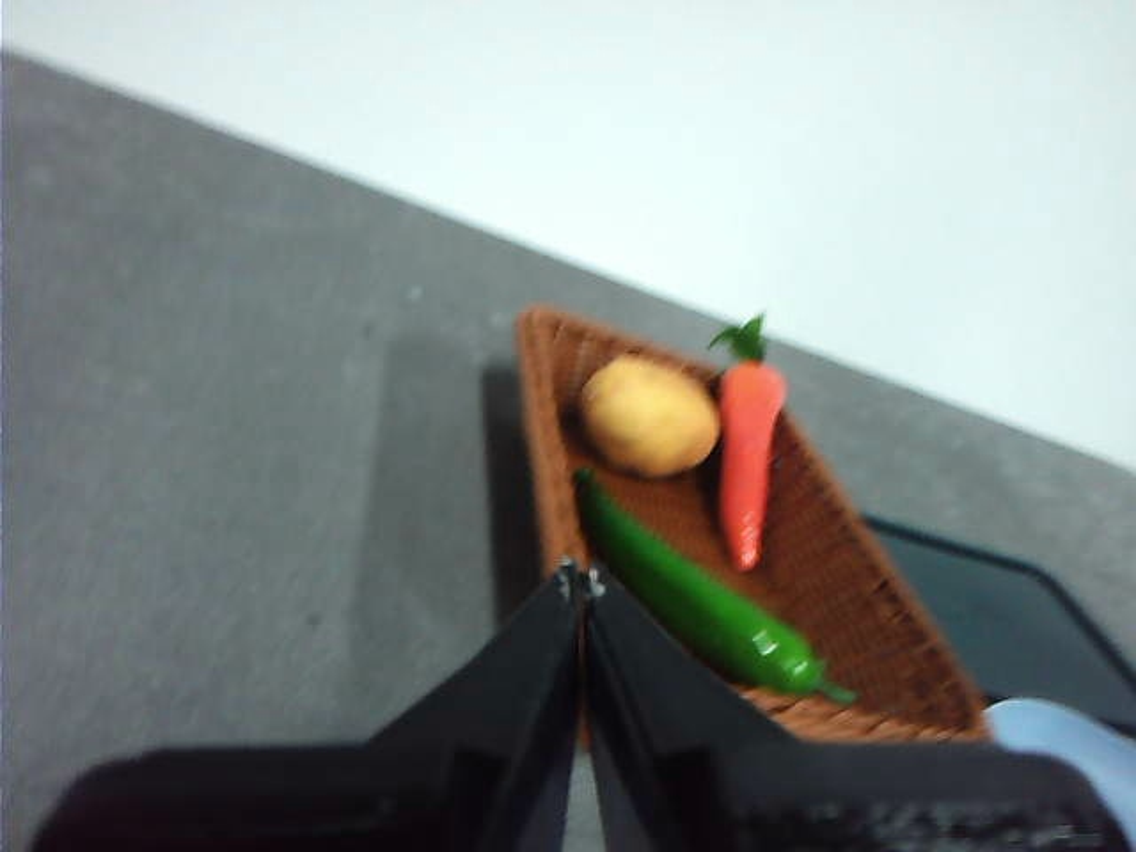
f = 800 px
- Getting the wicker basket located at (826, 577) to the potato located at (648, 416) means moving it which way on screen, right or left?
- left
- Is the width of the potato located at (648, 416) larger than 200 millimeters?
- no
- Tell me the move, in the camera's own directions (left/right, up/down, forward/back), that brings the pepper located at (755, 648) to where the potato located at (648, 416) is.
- left 38 millimeters; up 100 millimeters; forward 89 millimeters
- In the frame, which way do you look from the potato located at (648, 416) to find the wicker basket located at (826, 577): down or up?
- down
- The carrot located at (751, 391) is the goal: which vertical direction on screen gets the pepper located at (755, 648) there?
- up
